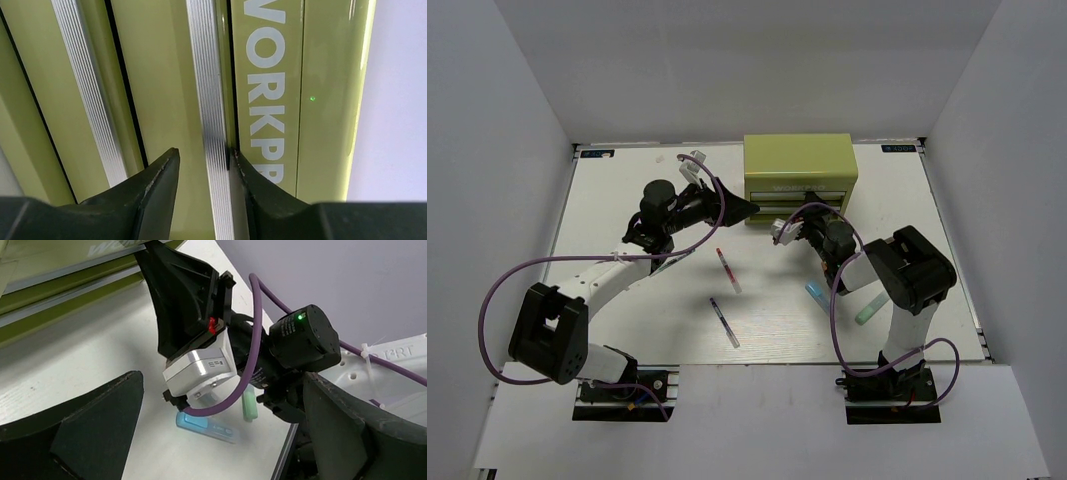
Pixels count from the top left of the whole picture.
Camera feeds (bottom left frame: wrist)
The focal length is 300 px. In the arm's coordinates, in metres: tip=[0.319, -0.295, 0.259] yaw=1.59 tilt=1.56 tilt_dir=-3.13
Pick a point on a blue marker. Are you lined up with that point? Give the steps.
Blue marker: pixel (198, 426)
Spot straight below the gripper: (45, 471)
Error right in the picture ≈ 0.169 m
Error up in the picture ≈ 0.095 m
Picture right, in the arm's axes = (cos(yaw), sin(yaw)) = (cos(1.59), sin(1.59)) = (-0.019, 1.000)
Picture up, in the arm's axes = (-sin(yaw), cos(yaw)) = (-1.000, -0.019)
Move = error right × picture right + error up × picture up = 0.169 × (-0.019, 1.000) + 0.095 × (-1.000, -0.019) = (-0.098, 0.167) m
Goal = tip + move = (0.319, -0.295) + (-0.098, 0.167) = (0.221, -0.128) m
Distance to move = √((-0.098)² + 0.167²) = 0.194 m
Lined up (within 0.02 m)? 0.194 ≥ 0.02, so no
